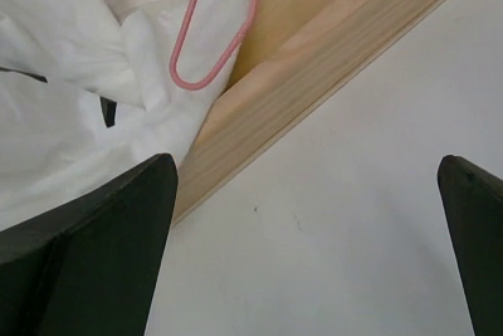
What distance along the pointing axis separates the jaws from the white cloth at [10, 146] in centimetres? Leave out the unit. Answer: 8.0
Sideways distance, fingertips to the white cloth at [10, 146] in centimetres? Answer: 17.5 to the left
